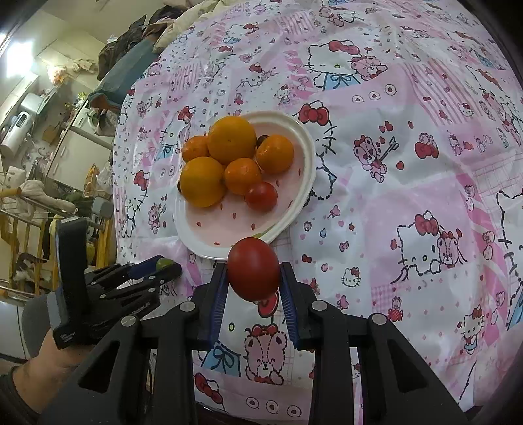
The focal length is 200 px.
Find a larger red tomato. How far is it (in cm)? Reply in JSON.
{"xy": [253, 273], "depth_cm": 10.8}
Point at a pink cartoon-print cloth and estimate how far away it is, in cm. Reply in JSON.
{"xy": [409, 163], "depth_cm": 14.8}
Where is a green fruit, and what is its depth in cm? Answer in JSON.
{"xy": [164, 262], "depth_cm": 24.2}
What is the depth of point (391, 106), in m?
0.155
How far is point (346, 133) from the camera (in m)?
0.181
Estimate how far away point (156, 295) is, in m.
0.169
